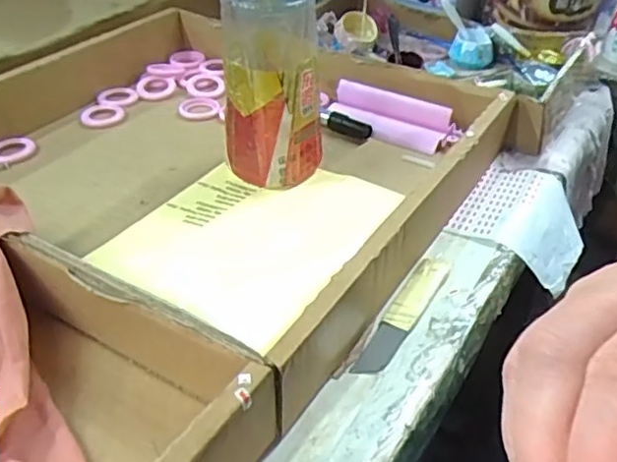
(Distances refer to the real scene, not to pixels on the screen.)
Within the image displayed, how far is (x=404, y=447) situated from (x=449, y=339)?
7.8 centimetres

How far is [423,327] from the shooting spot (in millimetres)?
371

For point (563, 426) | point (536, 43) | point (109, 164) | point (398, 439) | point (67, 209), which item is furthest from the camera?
point (536, 43)

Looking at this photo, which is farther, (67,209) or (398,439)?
(67,209)

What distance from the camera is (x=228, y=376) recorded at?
0.29m

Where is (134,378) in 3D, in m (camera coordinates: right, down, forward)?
(-0.094, 0.080, 0.337)

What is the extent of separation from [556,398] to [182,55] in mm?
586

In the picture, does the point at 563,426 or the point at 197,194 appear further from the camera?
the point at 197,194

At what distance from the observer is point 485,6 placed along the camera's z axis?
27.06 inches

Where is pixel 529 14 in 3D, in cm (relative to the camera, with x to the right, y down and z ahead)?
(23.9, -23.4, 65.0)

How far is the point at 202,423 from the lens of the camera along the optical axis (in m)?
0.25

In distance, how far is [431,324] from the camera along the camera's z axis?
1.224ft

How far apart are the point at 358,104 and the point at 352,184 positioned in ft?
0.36

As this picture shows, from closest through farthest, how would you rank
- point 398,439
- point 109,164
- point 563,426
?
point 563,426, point 398,439, point 109,164

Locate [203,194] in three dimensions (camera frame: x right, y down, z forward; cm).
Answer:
(-7.8, -2.8, 46.1)

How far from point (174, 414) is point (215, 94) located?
35.1 cm

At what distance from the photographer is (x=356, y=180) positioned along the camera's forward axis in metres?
0.48

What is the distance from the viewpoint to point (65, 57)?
0.55 metres

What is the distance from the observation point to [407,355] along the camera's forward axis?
355 mm

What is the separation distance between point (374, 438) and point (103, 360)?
0.509ft

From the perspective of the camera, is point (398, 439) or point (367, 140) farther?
point (367, 140)

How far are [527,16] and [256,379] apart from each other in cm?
55.1

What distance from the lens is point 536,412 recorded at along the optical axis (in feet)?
0.44
